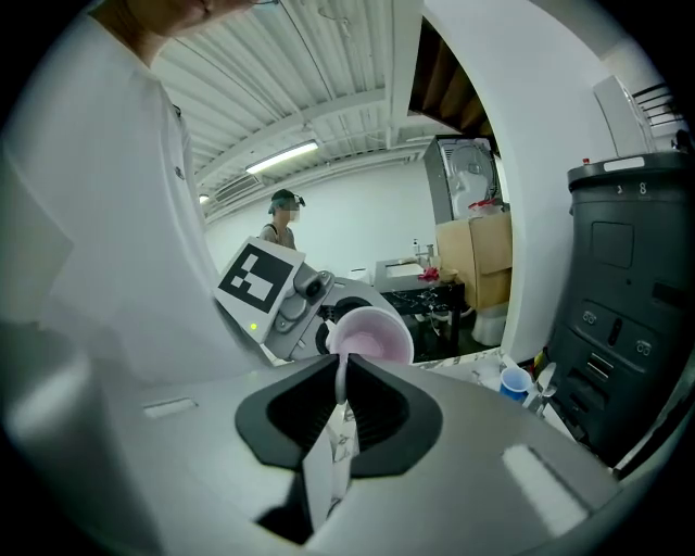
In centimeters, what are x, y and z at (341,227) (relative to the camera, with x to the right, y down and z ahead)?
(-10.9, -92.9, 306.9)

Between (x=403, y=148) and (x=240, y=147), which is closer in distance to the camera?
(x=240, y=147)

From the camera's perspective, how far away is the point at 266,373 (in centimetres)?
7.3

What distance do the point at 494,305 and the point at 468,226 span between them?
446 millimetres

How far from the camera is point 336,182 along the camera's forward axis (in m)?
2.901

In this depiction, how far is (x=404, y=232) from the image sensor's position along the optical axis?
2.871 meters

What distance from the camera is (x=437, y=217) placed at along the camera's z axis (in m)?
1.584

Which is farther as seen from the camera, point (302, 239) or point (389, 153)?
point (302, 239)

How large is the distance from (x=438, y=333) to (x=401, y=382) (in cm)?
135.7

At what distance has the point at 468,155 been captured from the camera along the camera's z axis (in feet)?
3.421

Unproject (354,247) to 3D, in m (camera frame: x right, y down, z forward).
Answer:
(0.142, -0.552, 3.104)

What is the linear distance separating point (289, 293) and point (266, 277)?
26mm

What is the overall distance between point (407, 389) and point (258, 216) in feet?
13.038

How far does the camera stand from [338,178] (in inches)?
113.10

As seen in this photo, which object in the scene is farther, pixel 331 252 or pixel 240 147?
pixel 331 252

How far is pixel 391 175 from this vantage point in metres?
2.680

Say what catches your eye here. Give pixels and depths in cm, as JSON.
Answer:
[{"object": "cup", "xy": [369, 335], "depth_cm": 16.4}, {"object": "thin white brush handle", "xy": [341, 383], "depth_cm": 9.7}]

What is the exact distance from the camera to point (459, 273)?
2.684 feet
